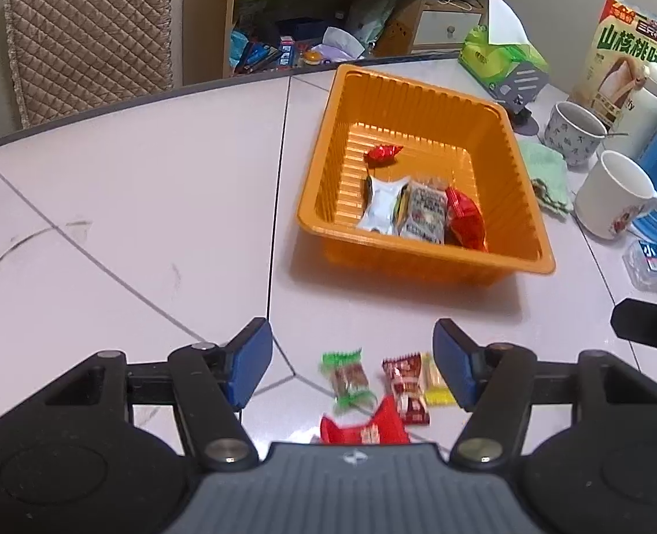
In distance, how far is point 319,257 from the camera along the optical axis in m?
0.381

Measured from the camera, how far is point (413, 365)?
12.37 inches

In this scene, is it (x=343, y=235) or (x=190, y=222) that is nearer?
(x=343, y=235)

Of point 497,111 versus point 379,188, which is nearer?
point 379,188

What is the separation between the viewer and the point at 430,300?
1.215 ft

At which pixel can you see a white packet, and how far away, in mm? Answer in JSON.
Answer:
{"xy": [382, 205], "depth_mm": 394}

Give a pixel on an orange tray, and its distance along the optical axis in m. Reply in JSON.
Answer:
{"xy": [331, 133], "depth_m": 0.386}

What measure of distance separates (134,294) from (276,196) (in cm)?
16.9

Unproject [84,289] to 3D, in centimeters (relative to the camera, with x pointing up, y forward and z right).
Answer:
(-2.3, 31.8, -20.2)

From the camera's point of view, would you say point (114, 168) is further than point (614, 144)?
No

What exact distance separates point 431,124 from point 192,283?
0.344m

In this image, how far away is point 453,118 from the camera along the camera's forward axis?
0.493m

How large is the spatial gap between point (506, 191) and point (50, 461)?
1.432 feet

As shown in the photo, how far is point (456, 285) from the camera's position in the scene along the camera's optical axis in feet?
1.264

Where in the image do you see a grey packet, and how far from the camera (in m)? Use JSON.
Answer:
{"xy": [423, 216], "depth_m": 0.396}

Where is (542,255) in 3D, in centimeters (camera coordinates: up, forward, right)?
(0.7, 33.0, 17.8)

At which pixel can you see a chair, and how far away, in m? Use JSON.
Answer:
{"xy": [88, 6], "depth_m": 0.756}

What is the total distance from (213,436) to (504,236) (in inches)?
15.13

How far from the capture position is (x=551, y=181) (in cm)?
47.3

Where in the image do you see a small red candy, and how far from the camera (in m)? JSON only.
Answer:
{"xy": [384, 153], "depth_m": 0.453}

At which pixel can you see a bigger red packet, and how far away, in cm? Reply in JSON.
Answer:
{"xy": [362, 427], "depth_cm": 26.2}

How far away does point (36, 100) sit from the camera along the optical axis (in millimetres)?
839

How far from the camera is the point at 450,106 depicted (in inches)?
19.06
